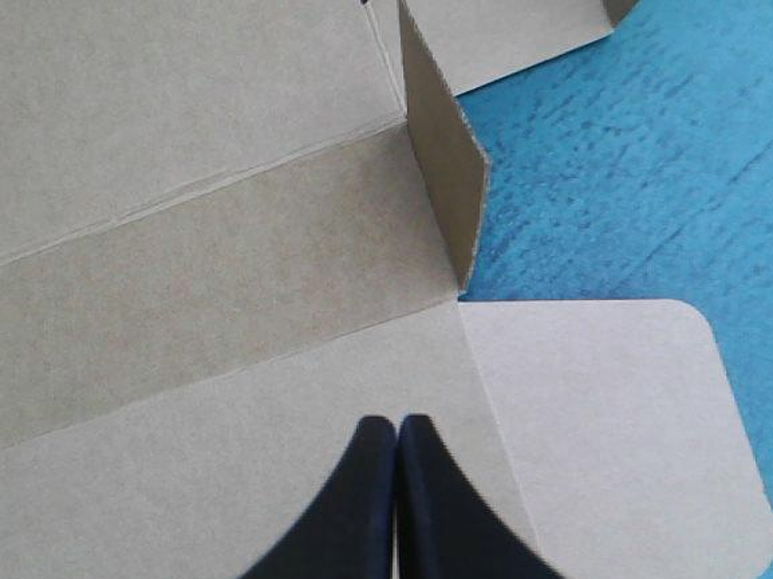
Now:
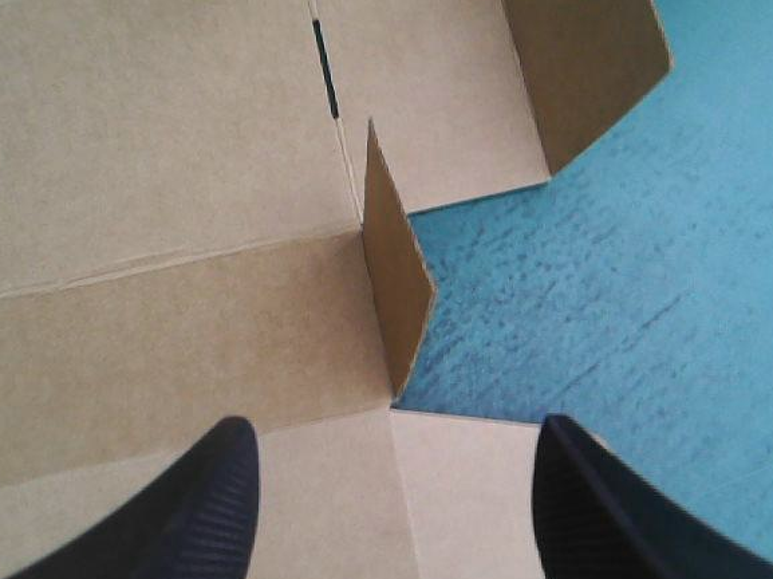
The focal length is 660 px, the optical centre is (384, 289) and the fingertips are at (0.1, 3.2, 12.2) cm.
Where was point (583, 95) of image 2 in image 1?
out of view
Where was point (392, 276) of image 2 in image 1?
[443, 160]
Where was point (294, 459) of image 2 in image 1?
[366, 360]
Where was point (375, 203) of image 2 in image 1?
[416, 83]
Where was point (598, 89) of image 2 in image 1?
out of view
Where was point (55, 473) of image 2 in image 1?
[139, 400]
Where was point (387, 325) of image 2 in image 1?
[445, 216]
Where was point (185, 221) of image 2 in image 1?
[224, 141]
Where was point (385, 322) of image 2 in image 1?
[442, 214]
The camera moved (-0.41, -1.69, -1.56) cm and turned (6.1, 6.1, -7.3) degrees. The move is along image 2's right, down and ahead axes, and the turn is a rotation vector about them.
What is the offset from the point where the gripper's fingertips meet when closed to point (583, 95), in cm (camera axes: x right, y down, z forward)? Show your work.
In image 1: out of view, so can't triangulate
Depth ≈ 30.7 cm
Right of the camera = (x - centre x) × depth / focal length = (583 - 384) × 30.7 / 660 = 9.3 cm
Down from the camera = (y - centre y) × depth / focal length = (95 - 289) × 30.7 / 660 = -9.0 cm
Offset = (right, down, depth) - fingertips = (9.3, -9.0, 30.7) - (0.1, 3.2, 12.2) = (9.2, -12.2, 18.5) cm
Would the fingertips close on that exact spot? no
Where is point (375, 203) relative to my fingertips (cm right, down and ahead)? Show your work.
In image 1: (416, 83)
Lens distortion: small
Without the rotation = (416, 83) rotated by (-6.1, -6.1, 7.3) degrees = (367, 159)
Parallax in y = 159 - 203 = -44 px
Pixels from centre = 159 - 289 = -130 px
Depth = (focal length × move down - pixels from centre × move ahead) / parallax = (660 × (-1.69) - (-130) × (-1.56)) / (-44) = (-1115.4 - 202.8) / (-44) = -1318.2 / (-44) = 30.0 cm
Right of the camera = (x - centre x) × depth / focal length = (375 - 384) × 30.0 / 660 = -0.4 cm
Down from the camera = (y - centre y) × depth / focal length = (203 - 289) × 30.0 / 660 = -3.9 cm
Offset = (right, down, depth) - fingertips = (-0.4, -3.9, 30.0) - (0.1, 3.2, 12.2) = (-0.5, -7.1, 17.8) cm
Would the fingertips close on that exact spot? no
